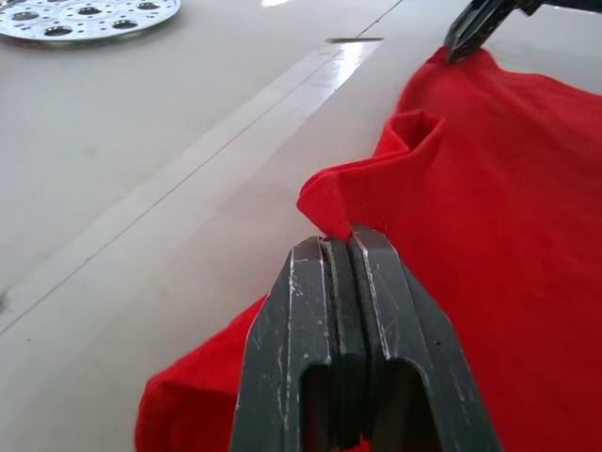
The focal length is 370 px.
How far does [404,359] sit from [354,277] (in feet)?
0.07

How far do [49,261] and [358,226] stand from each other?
0.586ft

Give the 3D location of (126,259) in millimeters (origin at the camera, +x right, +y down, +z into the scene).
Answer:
(-91, 18, 192)

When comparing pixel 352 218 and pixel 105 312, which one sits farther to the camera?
pixel 105 312

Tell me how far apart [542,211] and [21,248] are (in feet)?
0.92

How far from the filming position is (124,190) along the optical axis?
0.761ft

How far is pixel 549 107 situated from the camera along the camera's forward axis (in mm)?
267

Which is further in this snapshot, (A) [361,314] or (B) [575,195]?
(B) [575,195]

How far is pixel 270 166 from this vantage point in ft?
0.82

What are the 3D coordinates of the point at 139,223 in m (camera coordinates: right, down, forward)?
(-0.093, -0.001, 0.211)

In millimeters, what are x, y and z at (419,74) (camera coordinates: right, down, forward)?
(104, -131, 322)

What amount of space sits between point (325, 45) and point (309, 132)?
0.19 metres

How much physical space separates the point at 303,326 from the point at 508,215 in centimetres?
17.2

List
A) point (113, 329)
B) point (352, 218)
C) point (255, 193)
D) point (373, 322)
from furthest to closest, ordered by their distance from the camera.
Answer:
point (255, 193), point (113, 329), point (352, 218), point (373, 322)

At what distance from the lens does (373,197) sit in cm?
11.1

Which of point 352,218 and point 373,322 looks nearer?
point 373,322

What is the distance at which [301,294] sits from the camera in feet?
0.21

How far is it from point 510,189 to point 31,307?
253 millimetres

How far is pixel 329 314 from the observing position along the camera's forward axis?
63 mm

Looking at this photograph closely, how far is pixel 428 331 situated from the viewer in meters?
0.06

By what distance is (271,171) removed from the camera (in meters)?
0.25

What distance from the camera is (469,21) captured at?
0.33 meters

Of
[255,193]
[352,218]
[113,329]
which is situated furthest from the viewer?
[255,193]
